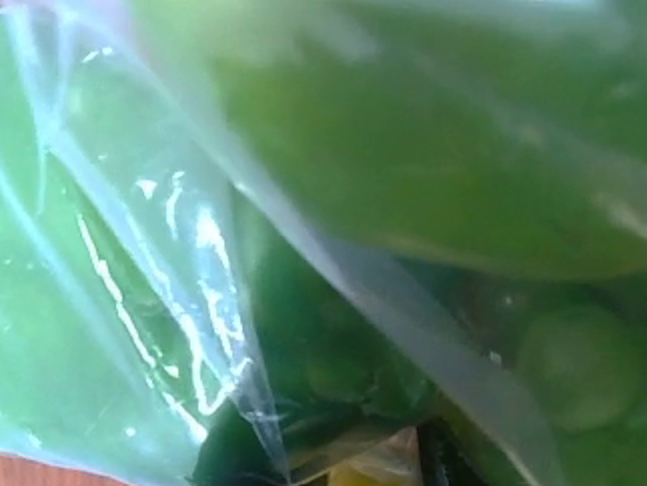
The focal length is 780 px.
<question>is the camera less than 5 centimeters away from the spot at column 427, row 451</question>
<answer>Nope</answer>
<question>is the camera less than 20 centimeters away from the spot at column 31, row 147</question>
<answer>Yep</answer>
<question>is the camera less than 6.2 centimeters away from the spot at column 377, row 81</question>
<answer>Nope</answer>
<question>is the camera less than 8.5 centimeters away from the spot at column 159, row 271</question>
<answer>Nope</answer>
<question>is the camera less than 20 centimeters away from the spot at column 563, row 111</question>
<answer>Yep</answer>
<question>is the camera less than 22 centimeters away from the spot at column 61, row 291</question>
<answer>Yep</answer>
